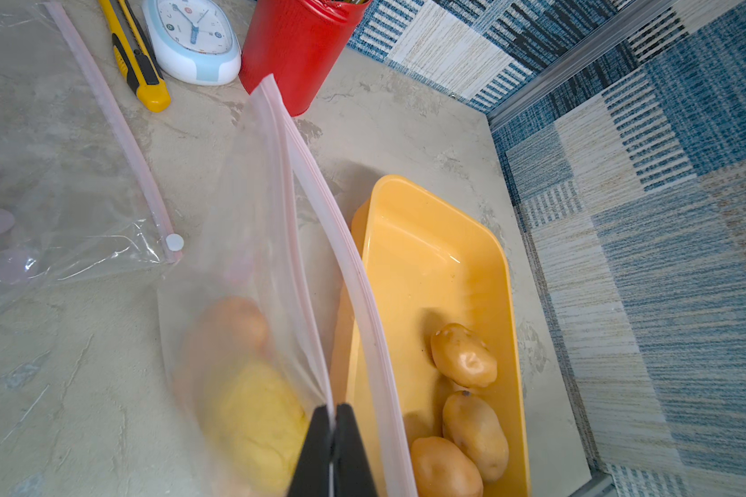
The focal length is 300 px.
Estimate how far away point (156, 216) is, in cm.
28.6
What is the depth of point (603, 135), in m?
0.58
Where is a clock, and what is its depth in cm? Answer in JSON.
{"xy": [193, 38], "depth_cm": 33.6}
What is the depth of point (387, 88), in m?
0.56
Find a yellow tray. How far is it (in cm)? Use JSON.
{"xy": [432, 256], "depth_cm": 46.3}
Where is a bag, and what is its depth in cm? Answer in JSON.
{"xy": [41, 206], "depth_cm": 24.7}
